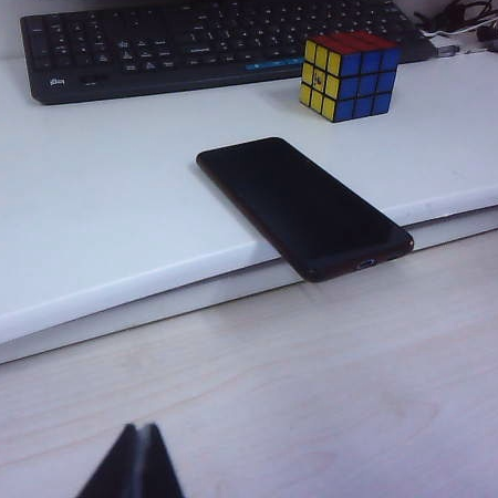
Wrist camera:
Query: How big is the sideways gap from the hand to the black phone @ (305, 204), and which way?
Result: right 7.8 cm
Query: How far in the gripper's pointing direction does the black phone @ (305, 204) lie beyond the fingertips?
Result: about 22.1 cm
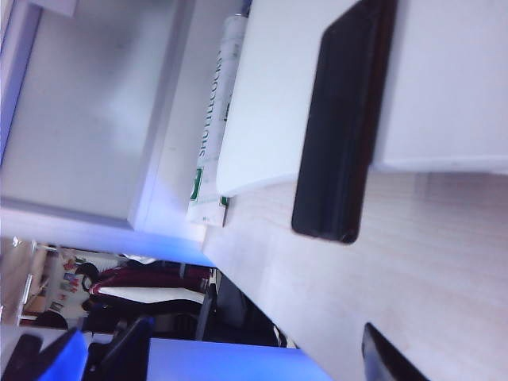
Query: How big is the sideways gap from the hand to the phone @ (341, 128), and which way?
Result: right 5.7 cm
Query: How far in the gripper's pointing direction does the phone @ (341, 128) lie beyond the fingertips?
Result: about 14.8 cm
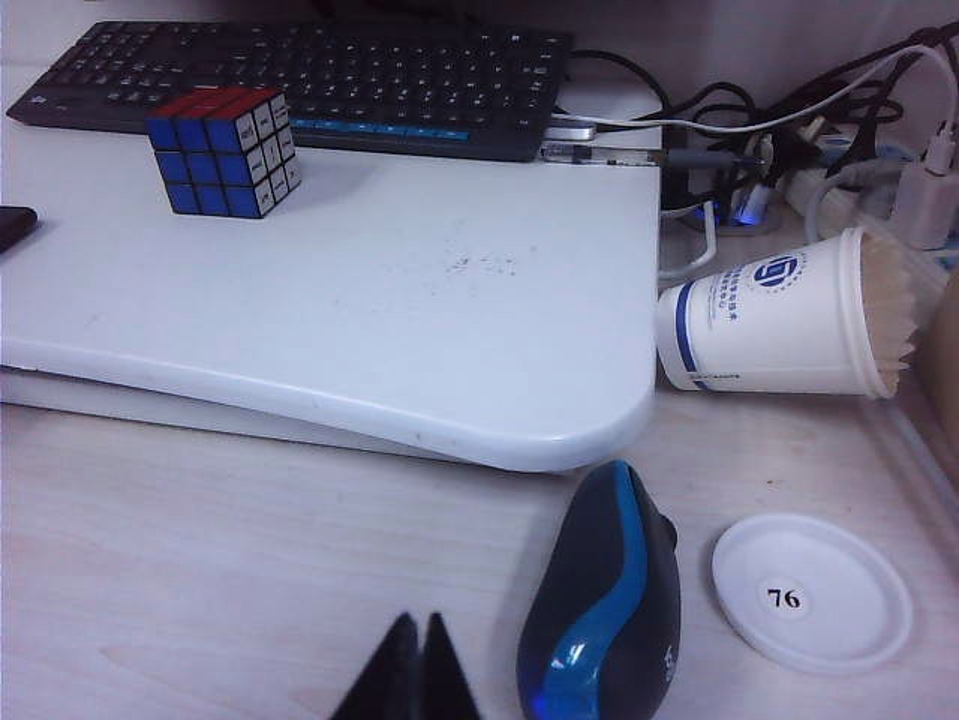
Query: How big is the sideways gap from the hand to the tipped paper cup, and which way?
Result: right 13.0 cm
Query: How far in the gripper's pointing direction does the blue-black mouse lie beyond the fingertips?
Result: about 6.6 cm
